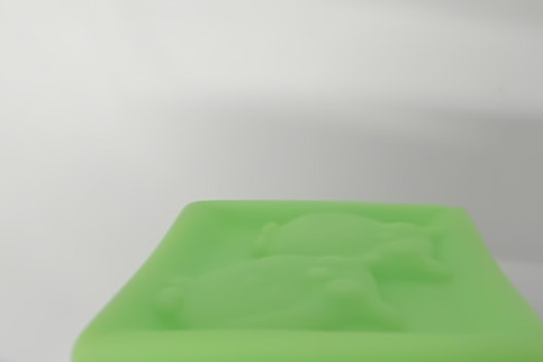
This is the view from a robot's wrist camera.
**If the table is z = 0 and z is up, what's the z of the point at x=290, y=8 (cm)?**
It's 0.0 cm up.

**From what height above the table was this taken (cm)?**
The camera is at 21.7 cm.

